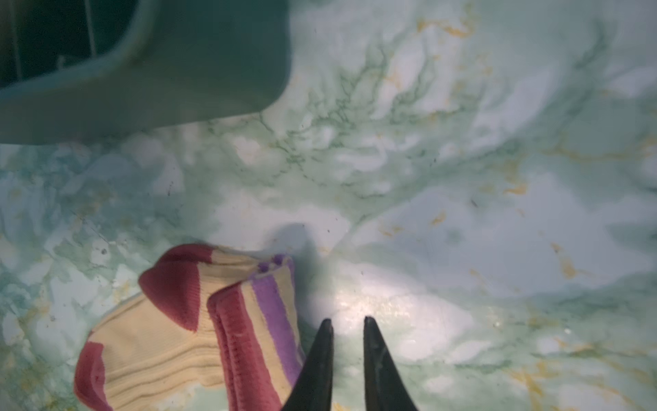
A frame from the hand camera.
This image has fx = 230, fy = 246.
If the robot shifts sideways to the camera's right, does it go away from or toward the green divided tray at pixel (108, 67)?
away from
Hit the green divided tray at pixel (108, 67) from its left side, as seen in the image: would it move toward the picture's middle?
yes
